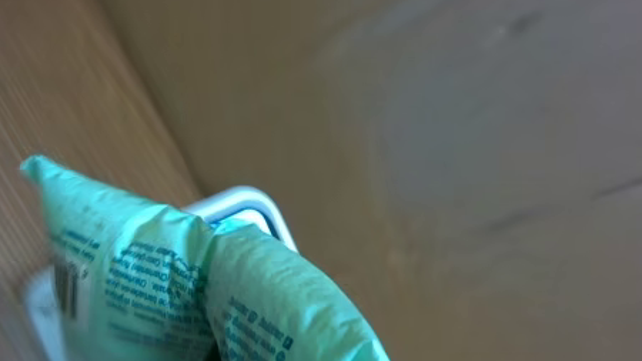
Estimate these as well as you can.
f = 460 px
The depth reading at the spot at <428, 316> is 31 cm.
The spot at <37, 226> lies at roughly 23 cm from the camera.
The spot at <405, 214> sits 29 cm from the camera.
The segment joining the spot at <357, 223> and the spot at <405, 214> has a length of 3 cm.
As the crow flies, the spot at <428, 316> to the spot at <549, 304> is 7 cm.
